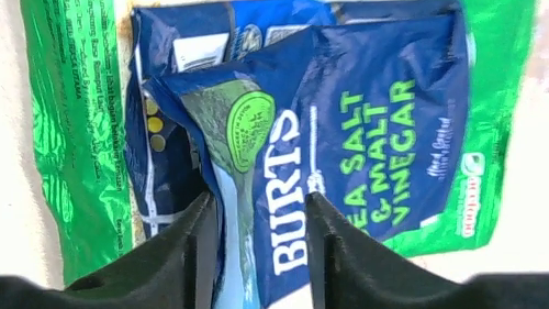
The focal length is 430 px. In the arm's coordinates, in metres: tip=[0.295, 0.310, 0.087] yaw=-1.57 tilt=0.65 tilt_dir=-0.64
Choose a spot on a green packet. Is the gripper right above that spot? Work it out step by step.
Green packet: pixel (69, 92)
Where the gripper would land: (246, 184)
Error right in the image ≈ -0.055 m
Error up in the image ≈ 0.034 m
Image right, in the arm's axes = (cos(yaw), sin(yaw)) = (cos(-1.57), sin(-1.57)) = (0.001, -1.000)
Image up, in the arm's axes = (-sin(yaw), cos(yaw)) = (1.000, 0.001)
Move = error right · image right + error up · image up = -0.055 · (0.001, -1.000) + 0.034 · (1.000, 0.001) = (0.034, 0.055) m
New position = tip + move = (0.295, 0.310) + (0.034, 0.055) = (0.329, 0.365) m
Distance to move = √(0.034² + 0.055²) = 0.065 m
Lined up (within 0.02 m)? 0.065 ≥ 0.02, so no
